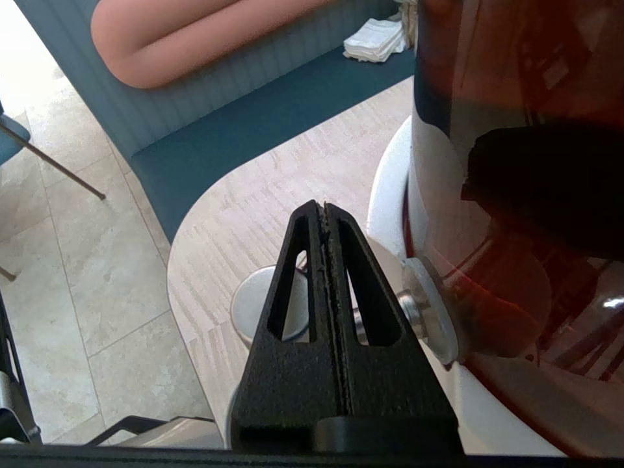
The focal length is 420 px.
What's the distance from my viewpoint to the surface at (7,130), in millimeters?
The depth is 1299 millimeters.
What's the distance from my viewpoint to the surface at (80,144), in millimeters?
The depth is 1976 millimeters.
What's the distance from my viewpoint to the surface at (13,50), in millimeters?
The depth is 2832 millimeters.
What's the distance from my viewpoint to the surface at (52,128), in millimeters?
The depth is 2113 millimeters.
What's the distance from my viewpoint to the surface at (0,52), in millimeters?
The depth is 2848 millimeters.
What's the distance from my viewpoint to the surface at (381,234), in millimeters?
The depth is 155 millimeters.
